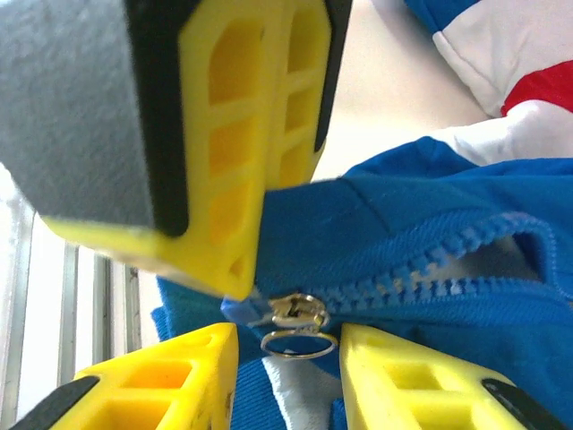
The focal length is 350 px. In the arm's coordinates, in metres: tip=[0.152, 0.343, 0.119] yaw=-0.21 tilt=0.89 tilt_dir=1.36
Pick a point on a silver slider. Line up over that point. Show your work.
Silver slider: at (293, 313)
Where the gripper would land: (289, 340)
Gap right in the image ≈ 0.001 m
Gap up in the image ≈ 0.005 m
Image right, in the arm's axes = (cos(yaw), sin(yaw)) = (cos(-0.21), sin(-0.21)) = (0.978, -0.208)
Image up, in the arm's axes = (-sin(yaw), cos(yaw)) = (0.208, 0.978)
Move = gap right * image right + gap up * image up = 0.001 * (0.978, -0.208) + 0.005 * (0.208, 0.978) = (0.002, 0.005) m
Target = tip + move = (0.152, 0.343) + (0.002, 0.005) = (0.154, 0.348) m
Length of the move = sqrt(0.002^2 + 0.005^2) = 0.005 m
Lined up to begin with (within 0.02 m)? 0.005 < 0.02, so yes
